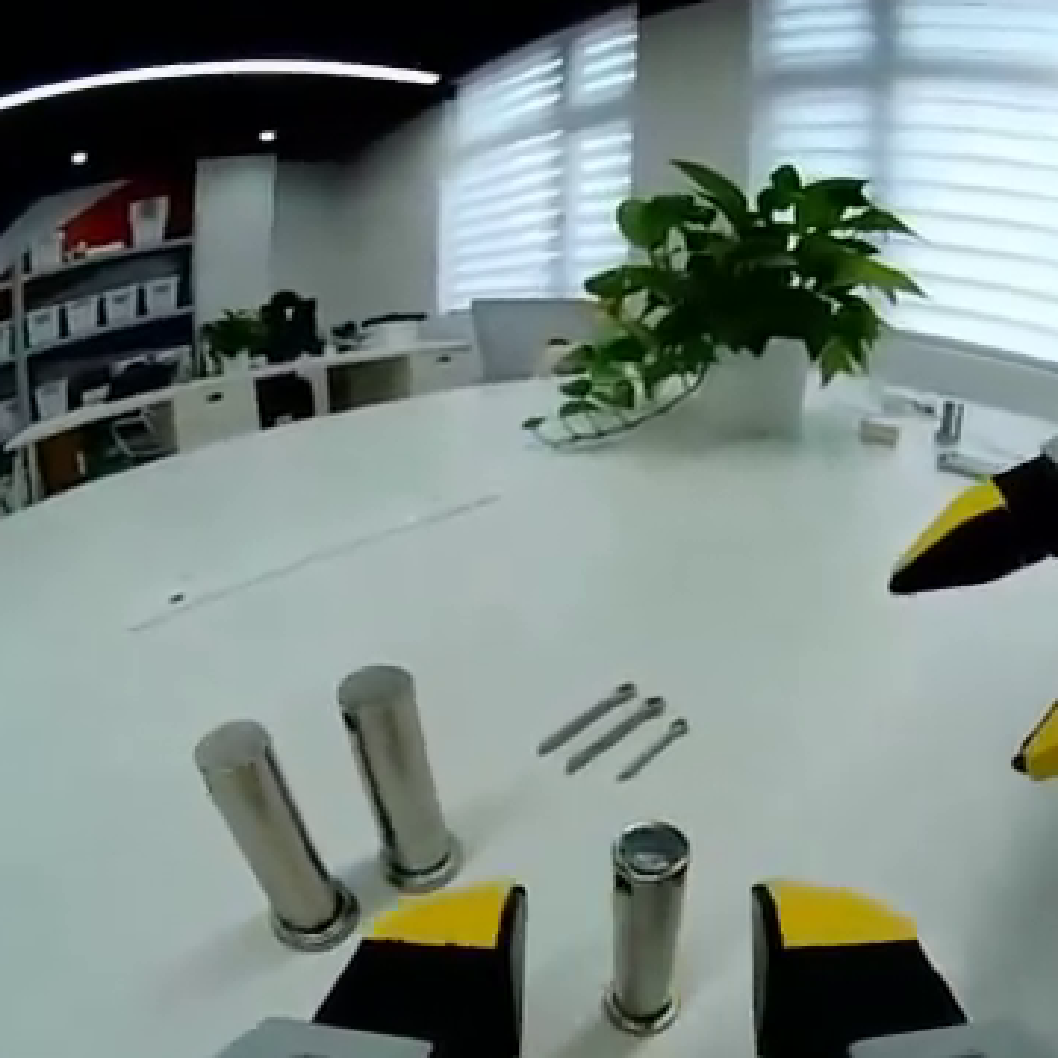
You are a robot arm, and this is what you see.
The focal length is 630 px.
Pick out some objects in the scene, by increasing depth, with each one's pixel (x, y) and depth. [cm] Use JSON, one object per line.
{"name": "silver metal cylinder", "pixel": [649, 859], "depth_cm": 10.3}
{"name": "silver metal cylinder", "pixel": [310, 912], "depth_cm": 13.7}
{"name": "silver metal cylinder", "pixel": [419, 853], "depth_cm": 15.9}
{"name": "green potted plant", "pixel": [729, 299], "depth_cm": 64.5}
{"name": "white window blind", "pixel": [537, 172], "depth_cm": 319.5}
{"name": "white desk", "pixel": [316, 372], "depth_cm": 348.3}
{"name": "white storage box", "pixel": [163, 293], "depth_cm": 351.8}

